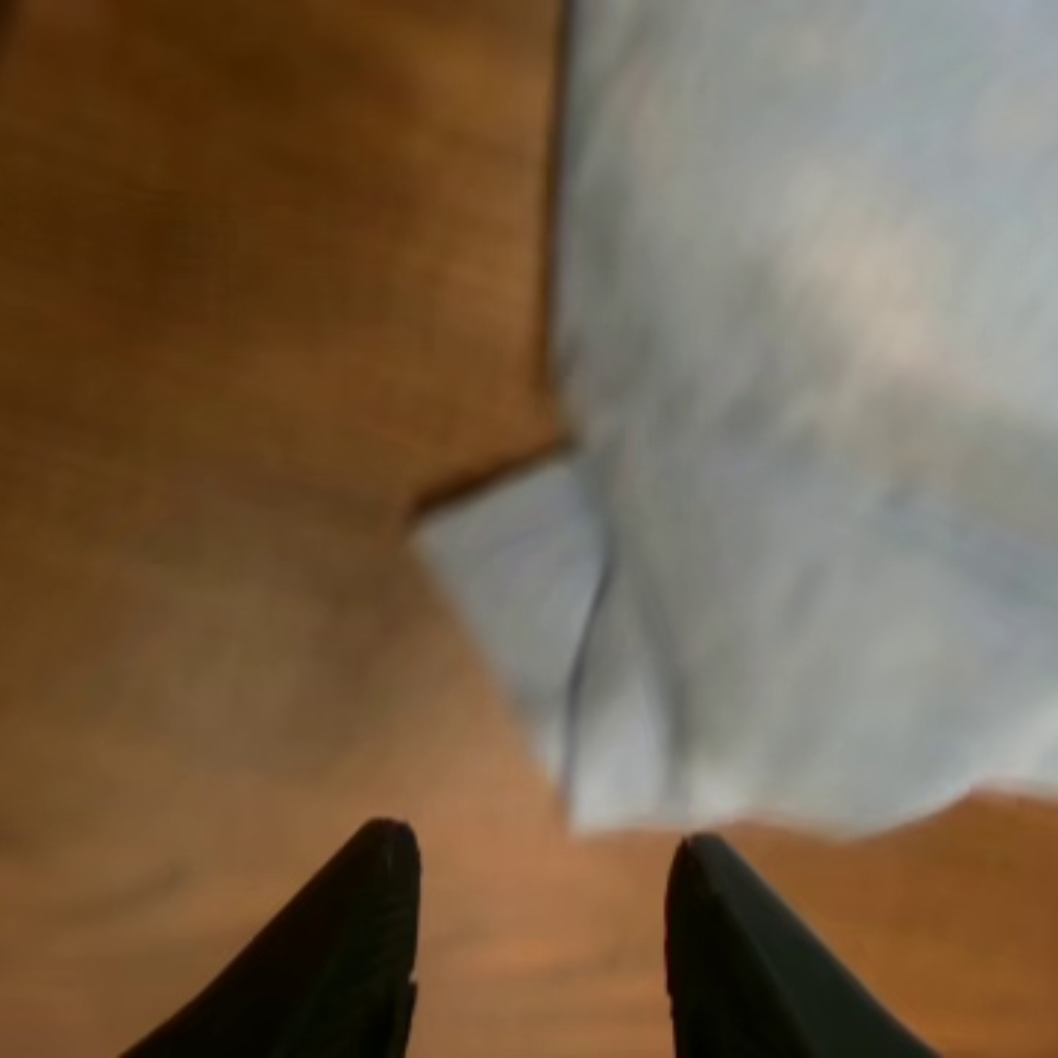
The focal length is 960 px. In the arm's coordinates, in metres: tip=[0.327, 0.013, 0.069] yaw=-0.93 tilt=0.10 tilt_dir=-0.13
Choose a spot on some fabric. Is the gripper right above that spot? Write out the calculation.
Fabric: pixel (1006, 512)
Where the gripper would land: (516, 556)
Gap right in the picture ≈ 0.088 m
Gap up in the picture ≈ 0.007 m
Picture right, in the arm's axes = (cos(yaw), sin(yaw)) = (cos(-0.93), sin(-0.93)) = (0.598, -0.802)
Picture up, in the arm's axes = (-sin(yaw), cos(yaw)) = (0.802, 0.598)
Move = gap right × picture right + gap up × picture up = 0.088 × (0.598, -0.802) + 0.007 × (0.802, 0.598) = (0.058, -0.066) m
New position = tip + move = (0.327, 0.013) + (0.058, -0.066) = (0.385, -0.053) m
Distance to move = √(0.058² + (-0.066)²) = 0.088 m
Lined up (within 0.02 m)? 0.088 ≥ 0.02, so no
